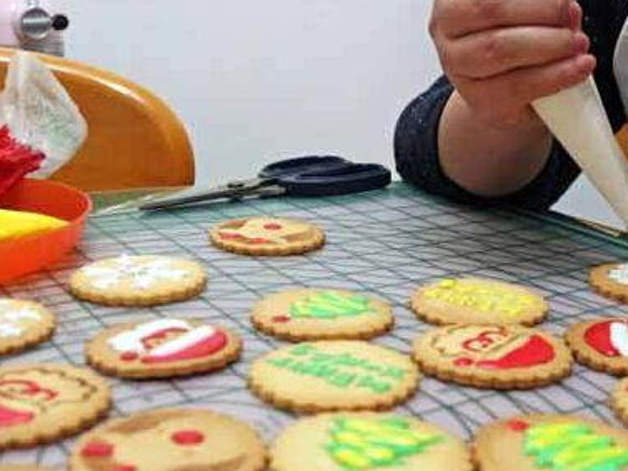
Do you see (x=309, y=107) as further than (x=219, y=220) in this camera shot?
Yes

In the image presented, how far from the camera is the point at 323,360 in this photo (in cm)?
55

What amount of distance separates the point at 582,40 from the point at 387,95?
127cm

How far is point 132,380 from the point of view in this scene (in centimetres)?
55

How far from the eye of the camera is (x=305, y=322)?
0.61 m

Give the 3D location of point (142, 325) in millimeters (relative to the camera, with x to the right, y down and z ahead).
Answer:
(-101, 54, 603)

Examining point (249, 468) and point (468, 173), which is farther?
point (468, 173)

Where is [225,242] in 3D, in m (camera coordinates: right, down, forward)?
(-0.07, 0.01, 0.77)

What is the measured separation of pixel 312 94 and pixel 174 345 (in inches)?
54.5

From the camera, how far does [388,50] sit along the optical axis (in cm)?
197

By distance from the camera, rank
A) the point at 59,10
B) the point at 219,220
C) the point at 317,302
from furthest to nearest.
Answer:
the point at 59,10
the point at 219,220
the point at 317,302

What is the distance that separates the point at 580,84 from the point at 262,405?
1.21ft

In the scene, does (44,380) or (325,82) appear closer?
(44,380)

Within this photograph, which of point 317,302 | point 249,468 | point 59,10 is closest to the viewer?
point 249,468

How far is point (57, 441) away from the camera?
0.47m

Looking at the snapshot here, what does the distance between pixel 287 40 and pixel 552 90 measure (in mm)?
1169

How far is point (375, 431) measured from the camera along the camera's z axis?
47 centimetres

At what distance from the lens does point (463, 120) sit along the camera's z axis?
90 centimetres

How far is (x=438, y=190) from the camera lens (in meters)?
0.94

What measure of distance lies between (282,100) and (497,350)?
53.5 inches

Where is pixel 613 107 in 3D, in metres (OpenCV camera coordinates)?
(0.31, -0.13, 1.03)

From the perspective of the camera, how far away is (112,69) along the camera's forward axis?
1.71 meters

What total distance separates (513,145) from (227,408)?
1.52 feet
